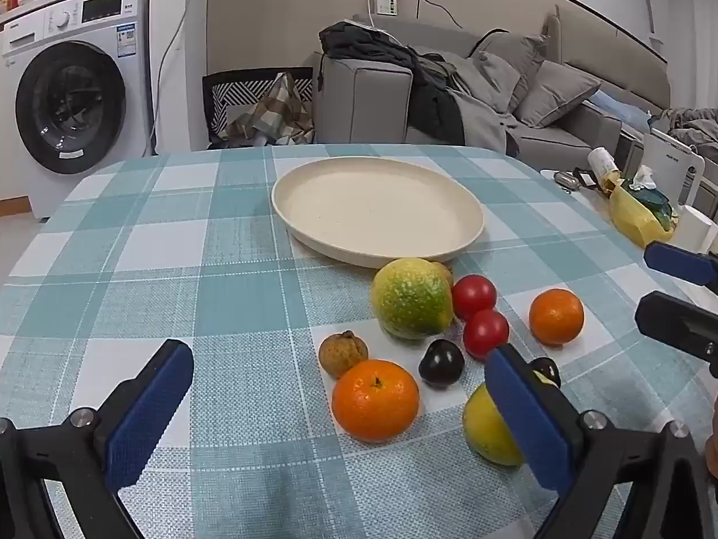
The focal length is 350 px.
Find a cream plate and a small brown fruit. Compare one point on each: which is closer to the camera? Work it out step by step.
Cream plate: at (368, 212), depth ≈ 40.0 cm
Small brown fruit: at (342, 351), depth ≈ 21.4 cm
Comparison: 21.4 < 40.0
Answer: small brown fruit
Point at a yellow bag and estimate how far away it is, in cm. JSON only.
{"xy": [630, 215], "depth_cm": 62.7}
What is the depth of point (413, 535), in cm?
13.5
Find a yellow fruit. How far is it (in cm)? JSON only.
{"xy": [488, 433], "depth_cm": 15.3}
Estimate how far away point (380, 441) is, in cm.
17.7
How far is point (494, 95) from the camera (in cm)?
142.7
